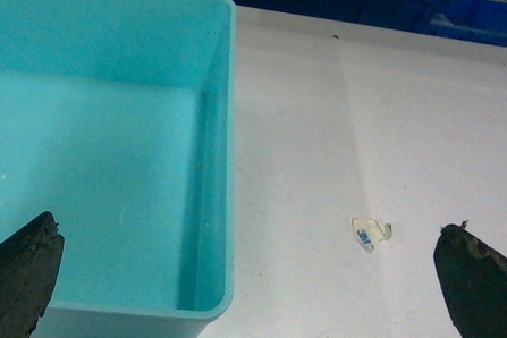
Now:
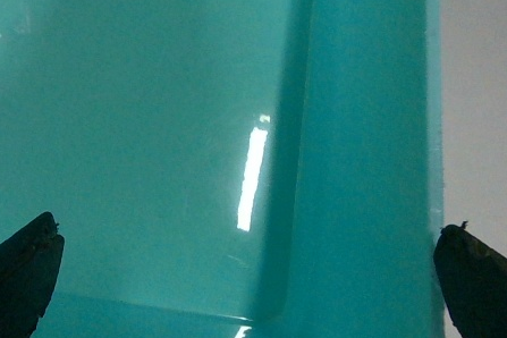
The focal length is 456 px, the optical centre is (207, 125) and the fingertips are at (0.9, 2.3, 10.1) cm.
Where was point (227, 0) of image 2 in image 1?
[153, 145]
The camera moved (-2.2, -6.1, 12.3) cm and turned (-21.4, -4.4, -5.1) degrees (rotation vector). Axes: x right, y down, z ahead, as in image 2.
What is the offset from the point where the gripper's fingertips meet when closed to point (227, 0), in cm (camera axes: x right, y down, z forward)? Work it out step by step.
Match in image 1: (153, 145)
Lens distortion: small
Corrected for the turn = (153, 145) rotated by (21.4, 4.4, 5.1) degrees = (193, -34)
Shift in x = 193 - 227 = -34 px
Pixels from centre = 193 - 207 = -14 px
Depth = (focal length · move right - pixels from centre · move ahead) / shift = (456 · (-2.2) - (-14) · 12.3) / (-34) = (-1003.2 - (-172.2)) / (-34) = -831 / (-34) = 24.4 cm
Right of the camera = (x - centre x) · depth / focal length = (227 - 207) · 24.4 / 456 = 1.1 cm
Down from the camera = (y - centre y) · depth / focal length = (0 - 125) · 24.4 / 456 = -6.7 cm
From the fingertips = (right, down, depth) - fingertips = (1.1, -6.7, 24.4) - (0.9, 2.3, 10.1) = (0.2, -9.0, 14.3) cm
Between the fingers? no
